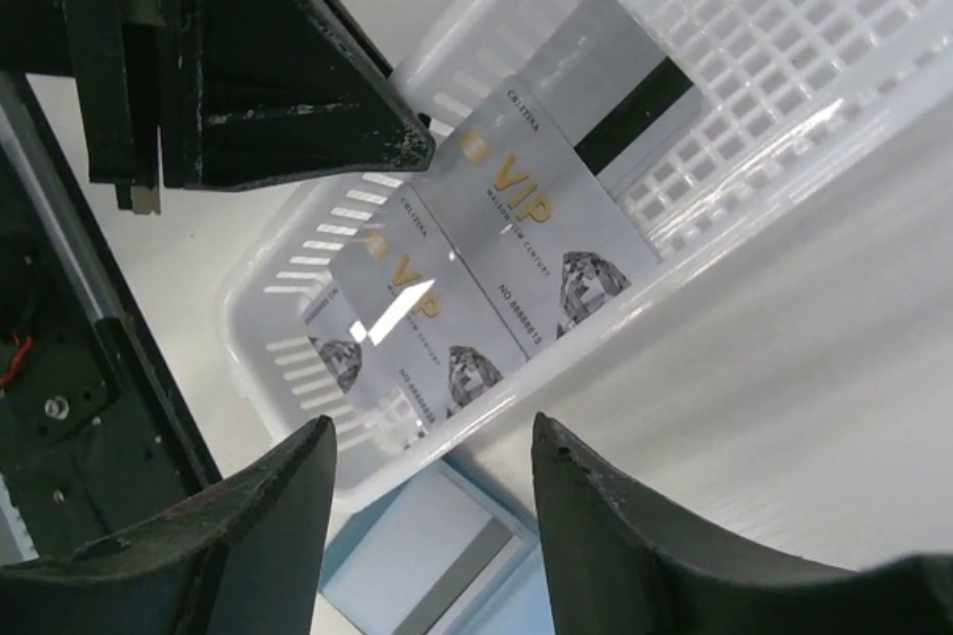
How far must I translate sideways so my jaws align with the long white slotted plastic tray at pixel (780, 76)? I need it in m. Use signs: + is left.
-0.106

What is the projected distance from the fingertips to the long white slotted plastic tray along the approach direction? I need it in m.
0.103

